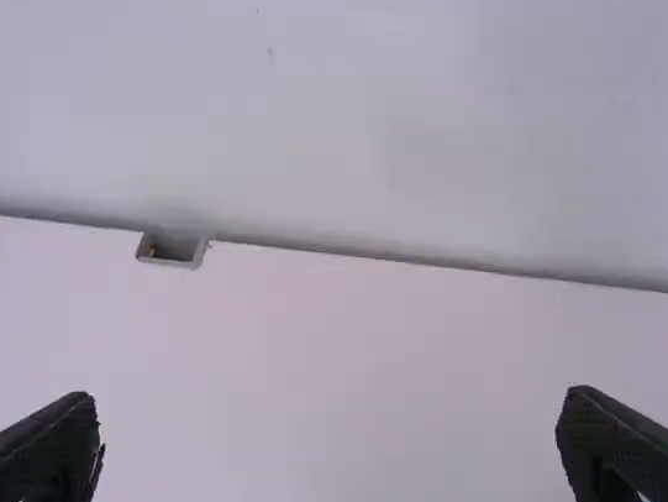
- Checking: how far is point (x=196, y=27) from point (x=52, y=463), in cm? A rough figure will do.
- 26 centimetres.
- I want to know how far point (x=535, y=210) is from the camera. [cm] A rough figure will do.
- 38 centimetres.
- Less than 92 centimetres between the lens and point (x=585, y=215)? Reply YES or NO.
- YES.
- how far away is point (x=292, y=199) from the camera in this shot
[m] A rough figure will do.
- 0.42 metres.
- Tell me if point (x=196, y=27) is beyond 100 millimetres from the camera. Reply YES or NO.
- YES.
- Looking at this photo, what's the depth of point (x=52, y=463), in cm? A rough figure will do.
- 8 centimetres.
